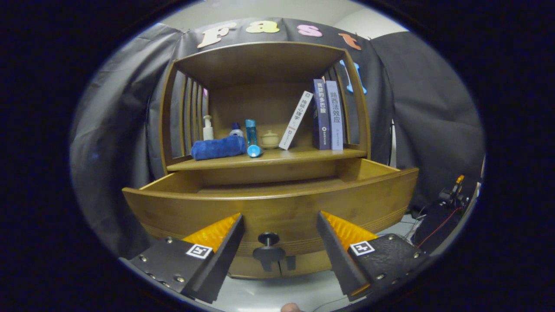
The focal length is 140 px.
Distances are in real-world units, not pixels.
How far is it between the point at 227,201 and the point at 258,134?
532 millimetres

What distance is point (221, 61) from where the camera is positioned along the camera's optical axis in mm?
323

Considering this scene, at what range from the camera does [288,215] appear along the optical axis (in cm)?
15.5

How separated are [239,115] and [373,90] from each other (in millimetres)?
908

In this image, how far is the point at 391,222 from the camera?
0.606 ft

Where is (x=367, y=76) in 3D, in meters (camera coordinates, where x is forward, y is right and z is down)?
(0.688, 0.625, -0.710)

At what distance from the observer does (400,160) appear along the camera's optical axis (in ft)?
2.831

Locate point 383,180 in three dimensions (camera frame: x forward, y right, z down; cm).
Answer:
(16.0, 14.3, 3.0)

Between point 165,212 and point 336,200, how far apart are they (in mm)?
240

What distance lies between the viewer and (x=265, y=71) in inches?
18.25

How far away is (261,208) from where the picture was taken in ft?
0.493

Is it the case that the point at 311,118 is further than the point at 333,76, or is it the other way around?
the point at 311,118

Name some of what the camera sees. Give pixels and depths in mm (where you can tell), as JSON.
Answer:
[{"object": "drawer knob", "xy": [269, 239]}, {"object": "square black-and-white marker tag", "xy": [199, 251], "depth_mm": 61}, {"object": "shelf", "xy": [269, 157]}, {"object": "white book", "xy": [296, 120], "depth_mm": 464}, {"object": "pale upright book", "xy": [334, 115], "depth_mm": 376}]

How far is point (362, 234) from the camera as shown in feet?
0.282

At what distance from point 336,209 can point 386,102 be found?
1.119 meters

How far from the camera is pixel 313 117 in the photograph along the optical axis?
0.508 meters

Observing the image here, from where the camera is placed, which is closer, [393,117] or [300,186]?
[300,186]

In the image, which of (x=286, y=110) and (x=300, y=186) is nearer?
(x=300, y=186)
